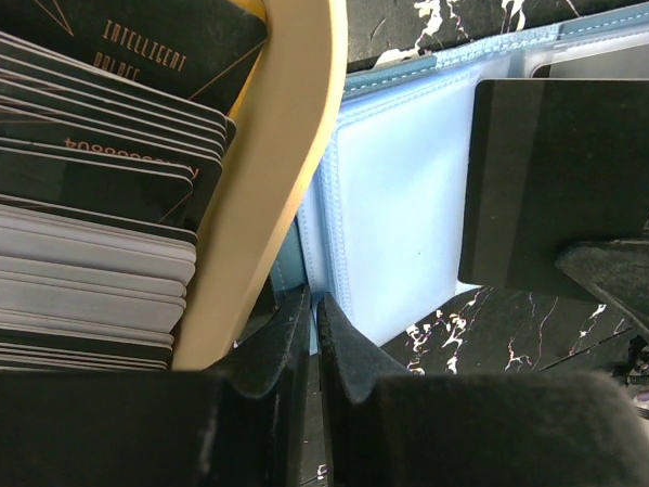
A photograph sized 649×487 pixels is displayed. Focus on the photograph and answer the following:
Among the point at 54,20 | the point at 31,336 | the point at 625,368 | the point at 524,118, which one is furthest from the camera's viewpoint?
the point at 625,368

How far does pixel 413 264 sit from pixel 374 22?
0.080m

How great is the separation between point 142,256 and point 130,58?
42mm

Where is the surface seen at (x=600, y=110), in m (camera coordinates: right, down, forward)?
(0.077, -0.037, 0.118)

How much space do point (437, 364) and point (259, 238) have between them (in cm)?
16.4

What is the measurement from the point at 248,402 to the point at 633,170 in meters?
0.133

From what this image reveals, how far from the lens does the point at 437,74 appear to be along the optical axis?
0.119m

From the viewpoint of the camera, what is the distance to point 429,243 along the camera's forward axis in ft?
0.497

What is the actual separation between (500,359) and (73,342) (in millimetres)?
219

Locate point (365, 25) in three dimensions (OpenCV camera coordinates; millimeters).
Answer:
(11, -56, 110)

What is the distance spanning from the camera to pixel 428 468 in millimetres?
29

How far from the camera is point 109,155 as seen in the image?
0.081 m

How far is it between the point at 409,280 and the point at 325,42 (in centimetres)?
10.4

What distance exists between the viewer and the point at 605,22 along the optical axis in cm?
12.9

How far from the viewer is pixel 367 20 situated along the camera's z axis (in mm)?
109

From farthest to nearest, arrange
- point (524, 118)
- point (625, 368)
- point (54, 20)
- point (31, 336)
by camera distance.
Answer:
point (625, 368) > point (524, 118) > point (31, 336) > point (54, 20)

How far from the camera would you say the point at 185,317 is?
11.0 centimetres

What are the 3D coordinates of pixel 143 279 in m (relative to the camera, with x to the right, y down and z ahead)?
(-0.042, 0.008, 0.098)

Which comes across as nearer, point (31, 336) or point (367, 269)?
point (31, 336)

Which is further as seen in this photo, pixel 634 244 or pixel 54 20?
pixel 634 244

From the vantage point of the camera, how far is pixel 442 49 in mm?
122

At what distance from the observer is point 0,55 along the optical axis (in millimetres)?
67

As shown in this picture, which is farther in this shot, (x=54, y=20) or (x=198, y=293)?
(x=198, y=293)
